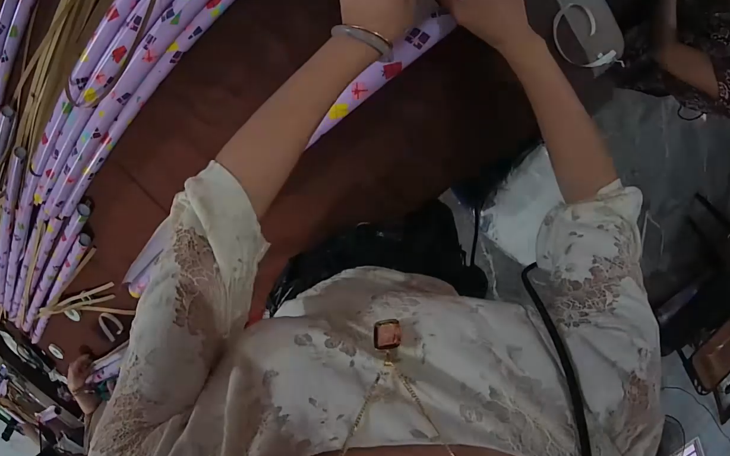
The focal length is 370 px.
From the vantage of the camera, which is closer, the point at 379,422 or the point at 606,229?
the point at 379,422

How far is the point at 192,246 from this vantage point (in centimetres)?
24.7

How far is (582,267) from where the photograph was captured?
10.62 inches

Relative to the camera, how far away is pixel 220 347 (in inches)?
9.65

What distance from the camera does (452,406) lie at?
7.52 inches

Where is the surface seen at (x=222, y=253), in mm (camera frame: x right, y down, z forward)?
(-105, 20, 254)

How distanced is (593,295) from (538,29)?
0.334 meters

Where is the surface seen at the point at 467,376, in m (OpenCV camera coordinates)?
(0.066, 0.093, 0.208)

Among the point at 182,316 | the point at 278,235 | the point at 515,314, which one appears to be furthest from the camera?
the point at 278,235

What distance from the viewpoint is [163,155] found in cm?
47.5

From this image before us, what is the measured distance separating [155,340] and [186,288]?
4.4 cm

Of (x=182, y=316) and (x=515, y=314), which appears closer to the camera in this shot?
(x=182, y=316)

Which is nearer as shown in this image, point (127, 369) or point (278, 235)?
point (127, 369)

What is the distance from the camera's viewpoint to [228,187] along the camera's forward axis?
0.267 meters

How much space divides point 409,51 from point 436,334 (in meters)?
0.297

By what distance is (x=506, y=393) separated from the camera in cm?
19.0

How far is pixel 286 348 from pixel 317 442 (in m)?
0.080

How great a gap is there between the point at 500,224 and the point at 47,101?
916mm

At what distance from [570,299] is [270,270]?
0.390 m

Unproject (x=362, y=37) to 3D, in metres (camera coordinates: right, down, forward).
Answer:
(0.002, -0.175, 0.306)

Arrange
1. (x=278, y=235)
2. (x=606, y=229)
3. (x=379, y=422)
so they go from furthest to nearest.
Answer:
1. (x=278, y=235)
2. (x=606, y=229)
3. (x=379, y=422)

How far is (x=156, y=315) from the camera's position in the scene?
214 millimetres

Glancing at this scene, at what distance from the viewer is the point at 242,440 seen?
0.176 m
